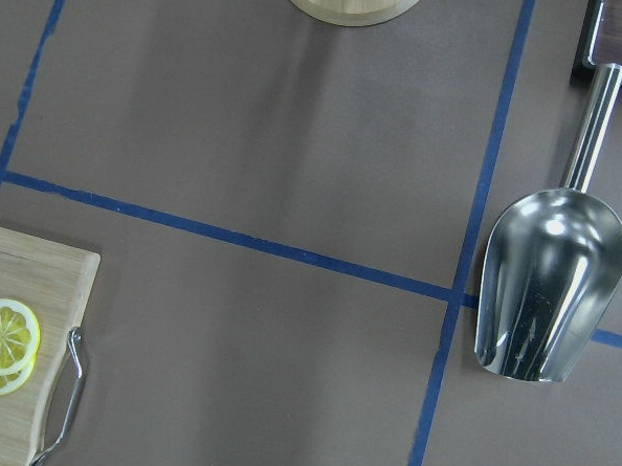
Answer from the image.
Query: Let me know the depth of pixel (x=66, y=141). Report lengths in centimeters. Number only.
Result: 41.9
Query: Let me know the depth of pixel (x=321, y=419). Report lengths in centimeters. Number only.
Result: 37.8
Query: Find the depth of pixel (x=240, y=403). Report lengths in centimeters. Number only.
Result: 38.4
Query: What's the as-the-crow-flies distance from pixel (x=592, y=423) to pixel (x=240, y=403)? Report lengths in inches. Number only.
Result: 10.7
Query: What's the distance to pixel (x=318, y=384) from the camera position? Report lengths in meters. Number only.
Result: 0.382
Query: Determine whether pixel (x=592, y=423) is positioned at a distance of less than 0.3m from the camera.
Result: No
